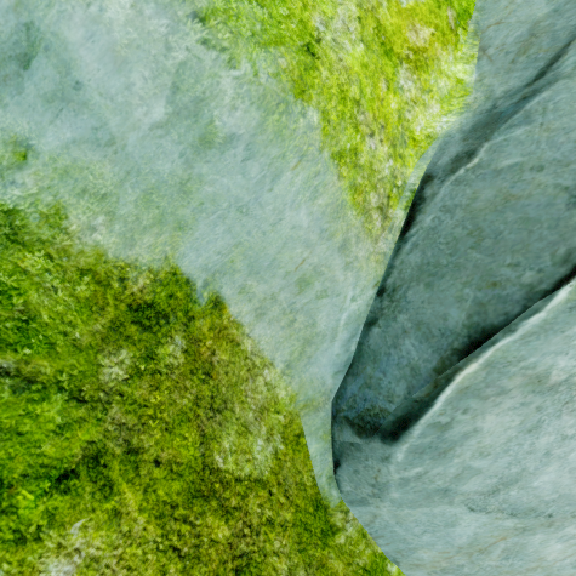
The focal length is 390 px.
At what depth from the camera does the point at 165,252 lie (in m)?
1.20

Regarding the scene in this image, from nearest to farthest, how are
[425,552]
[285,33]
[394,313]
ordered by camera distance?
[285,33], [394,313], [425,552]

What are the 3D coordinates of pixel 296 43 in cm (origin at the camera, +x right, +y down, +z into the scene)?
(2, -75, 114)

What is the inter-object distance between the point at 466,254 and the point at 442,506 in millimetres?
893

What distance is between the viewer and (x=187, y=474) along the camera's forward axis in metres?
1.17

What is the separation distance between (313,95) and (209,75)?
0.36 metres

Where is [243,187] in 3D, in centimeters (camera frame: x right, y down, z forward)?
(-14, -31, 117)

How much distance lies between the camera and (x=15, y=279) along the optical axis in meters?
0.93

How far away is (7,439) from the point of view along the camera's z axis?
0.87 meters

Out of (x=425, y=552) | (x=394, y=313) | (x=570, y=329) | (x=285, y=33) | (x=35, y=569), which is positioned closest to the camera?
(x=35, y=569)

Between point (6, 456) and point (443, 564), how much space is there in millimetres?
1596

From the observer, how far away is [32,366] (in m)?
0.92

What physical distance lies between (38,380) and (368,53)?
59.4 inches

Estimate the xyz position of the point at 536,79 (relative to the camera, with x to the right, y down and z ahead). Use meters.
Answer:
(1.03, -0.88, 1.68)

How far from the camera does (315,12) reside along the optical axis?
47.8 inches

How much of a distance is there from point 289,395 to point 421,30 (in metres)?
1.67

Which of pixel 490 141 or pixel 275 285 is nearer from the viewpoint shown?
pixel 275 285

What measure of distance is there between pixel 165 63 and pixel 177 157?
0.78 ft

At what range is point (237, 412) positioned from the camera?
139 cm

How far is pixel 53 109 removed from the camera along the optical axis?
932 mm

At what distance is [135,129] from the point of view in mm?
985

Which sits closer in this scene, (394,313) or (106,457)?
(106,457)

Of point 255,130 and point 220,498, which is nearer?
point 255,130
